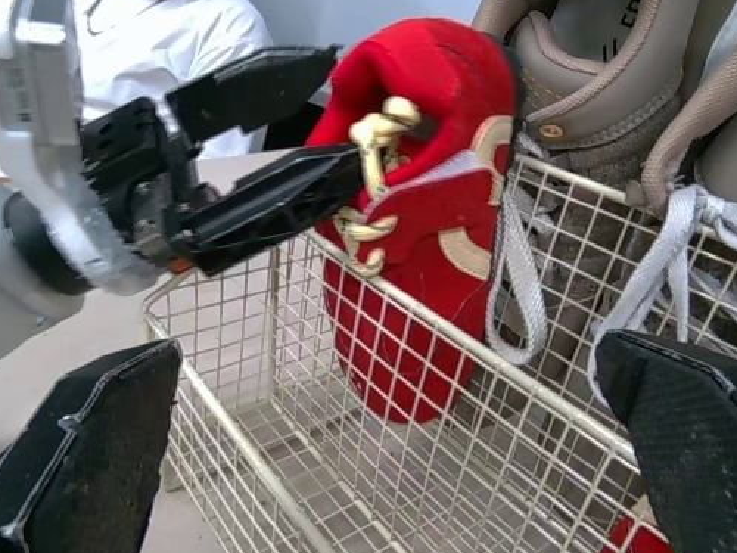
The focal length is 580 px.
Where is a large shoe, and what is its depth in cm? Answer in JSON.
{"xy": [423, 95], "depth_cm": 18.4}
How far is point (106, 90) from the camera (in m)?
0.880
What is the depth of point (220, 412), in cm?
18.2
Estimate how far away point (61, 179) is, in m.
0.178
